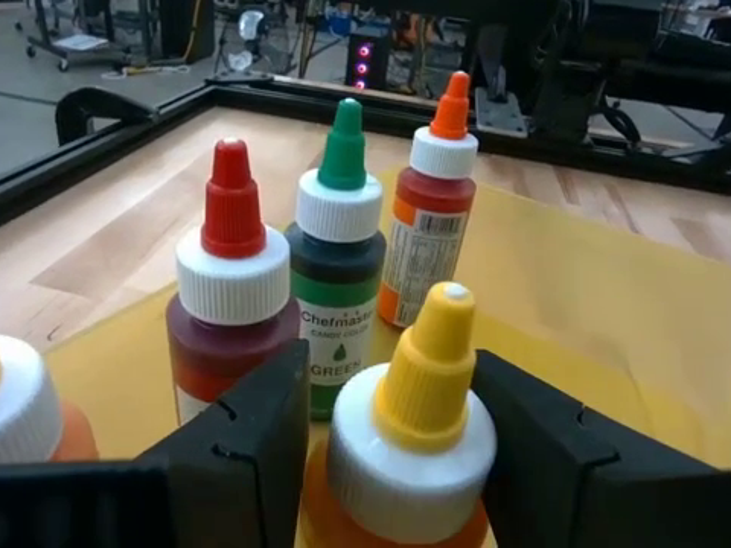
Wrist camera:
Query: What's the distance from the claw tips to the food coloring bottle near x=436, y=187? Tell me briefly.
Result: Looks like 0.114 m.
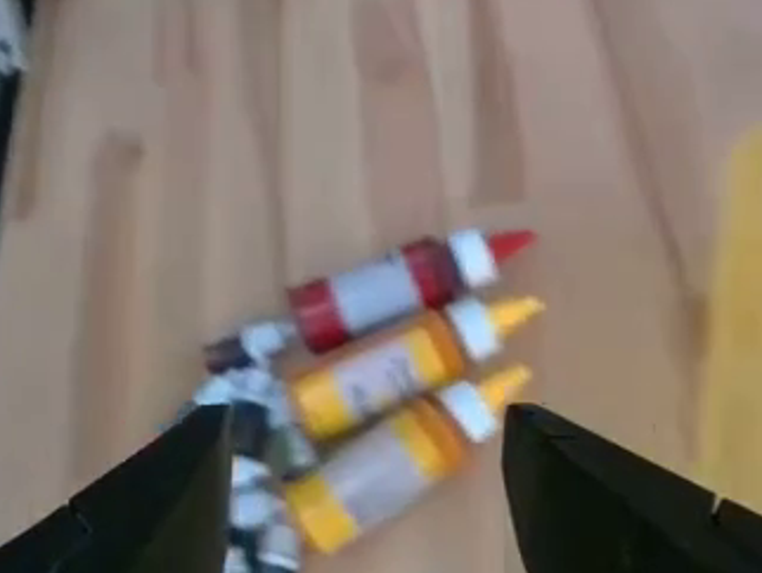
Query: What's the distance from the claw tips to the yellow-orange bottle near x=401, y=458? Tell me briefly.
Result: Looks like 0.219 m.
